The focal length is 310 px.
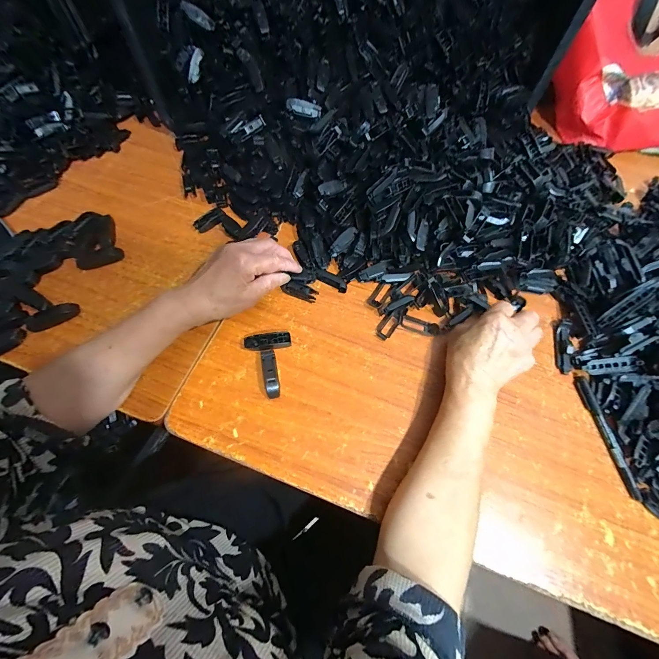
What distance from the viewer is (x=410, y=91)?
0.46 metres

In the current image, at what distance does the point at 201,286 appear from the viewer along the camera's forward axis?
0.34 meters

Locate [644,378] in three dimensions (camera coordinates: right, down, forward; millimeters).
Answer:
(376, 59, 374)

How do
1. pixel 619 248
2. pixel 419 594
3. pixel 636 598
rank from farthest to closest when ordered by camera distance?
pixel 619 248 → pixel 636 598 → pixel 419 594

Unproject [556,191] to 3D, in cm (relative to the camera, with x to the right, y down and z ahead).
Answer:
(34.1, -20.8, 47.2)

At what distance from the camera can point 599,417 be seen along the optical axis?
0.37m

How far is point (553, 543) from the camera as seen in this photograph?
32.2 centimetres

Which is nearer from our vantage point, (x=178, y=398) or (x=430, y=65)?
(x=178, y=398)

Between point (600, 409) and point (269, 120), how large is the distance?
591 millimetres

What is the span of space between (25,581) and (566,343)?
1.849 ft

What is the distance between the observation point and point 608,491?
34.4 centimetres

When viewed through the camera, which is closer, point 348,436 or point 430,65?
point 348,436

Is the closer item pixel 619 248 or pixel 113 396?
pixel 113 396

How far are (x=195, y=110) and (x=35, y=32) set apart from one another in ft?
0.87

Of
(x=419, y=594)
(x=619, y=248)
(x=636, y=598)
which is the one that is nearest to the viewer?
(x=419, y=594)

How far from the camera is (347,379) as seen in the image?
38.1 cm

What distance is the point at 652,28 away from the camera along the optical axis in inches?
22.66

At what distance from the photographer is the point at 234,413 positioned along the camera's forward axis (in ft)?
1.16

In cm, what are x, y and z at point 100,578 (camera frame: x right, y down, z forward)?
(-16.1, 17.6, 22.1)

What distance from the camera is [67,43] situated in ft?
1.70

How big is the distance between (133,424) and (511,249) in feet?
3.13

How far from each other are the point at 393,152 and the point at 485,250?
7.44 inches

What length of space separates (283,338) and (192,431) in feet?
0.47
